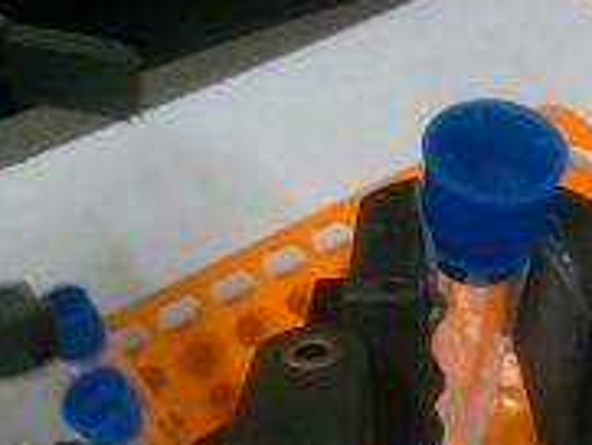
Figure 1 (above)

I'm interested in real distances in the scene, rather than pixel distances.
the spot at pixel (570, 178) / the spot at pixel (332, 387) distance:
26.2 centimetres.
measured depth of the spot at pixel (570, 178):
29.6 centimetres.
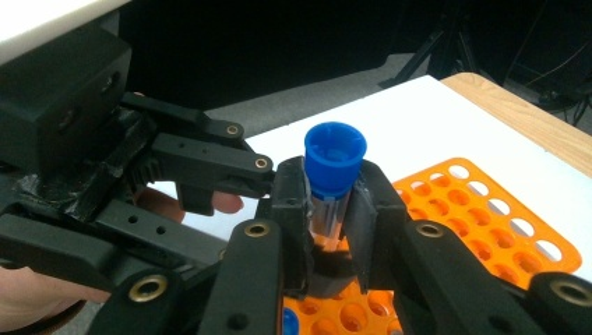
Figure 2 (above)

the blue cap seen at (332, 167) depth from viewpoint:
6.7 centimetres.
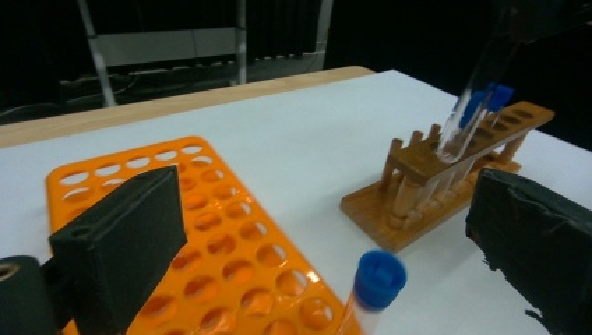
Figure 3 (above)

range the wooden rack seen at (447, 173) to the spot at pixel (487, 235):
15.7 centimetres.
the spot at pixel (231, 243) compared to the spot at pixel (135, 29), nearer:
The spot at pixel (231, 243).
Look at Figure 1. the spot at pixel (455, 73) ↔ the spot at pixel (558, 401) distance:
38.0 centimetres.
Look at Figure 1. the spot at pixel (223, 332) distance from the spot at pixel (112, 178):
17.6 centimetres.
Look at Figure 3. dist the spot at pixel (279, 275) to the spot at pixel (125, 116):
37.3 centimetres.
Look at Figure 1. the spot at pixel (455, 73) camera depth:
43.2 centimetres.
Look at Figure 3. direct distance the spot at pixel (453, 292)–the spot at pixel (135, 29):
199.6 centimetres.
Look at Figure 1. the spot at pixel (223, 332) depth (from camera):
27.4 centimetres.
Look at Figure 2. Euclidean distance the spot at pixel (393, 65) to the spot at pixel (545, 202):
130.6 centimetres.
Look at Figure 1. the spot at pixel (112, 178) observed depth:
41.8 centimetres.
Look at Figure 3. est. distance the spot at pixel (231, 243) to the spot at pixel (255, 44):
238.2 centimetres.
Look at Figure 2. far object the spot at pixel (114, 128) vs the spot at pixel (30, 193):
The spot at pixel (114, 128).
